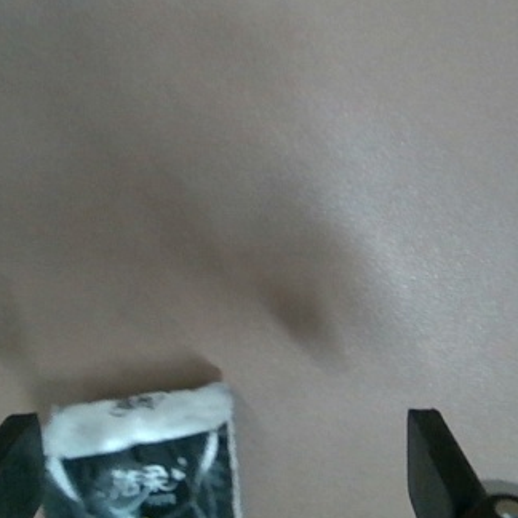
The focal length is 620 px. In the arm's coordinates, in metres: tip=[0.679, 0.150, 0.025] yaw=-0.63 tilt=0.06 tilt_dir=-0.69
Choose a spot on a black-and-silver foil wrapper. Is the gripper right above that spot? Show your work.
Black-and-silver foil wrapper: at (146, 483)
Where the gripper would land: (225, 414)
Offset right in the picture ≈ -0.022 m
Offset up in the picture ≈ -0.016 m
Picture right, in the arm's axes = (cos(yaw), sin(yaw)) = (cos(-0.63), sin(-0.63)) = (0.808, -0.589)
Picture up, in the arm's axes = (-sin(yaw), cos(yaw)) = (0.589, 0.808)
Move = offset right × picture right + offset up × picture up = -0.022 × (0.808, -0.589) + (-0.016) × (0.589, 0.808) = (-0.027, 0.000) m
Goal = tip + move = (0.679, 0.150) + (-0.027, 0.000) = (0.652, 0.150) m
Distance to move = √((-0.027)² + 0.000²) = 0.027 m
Lined up (within 0.02 m)? 0.027 ≥ 0.02, so no
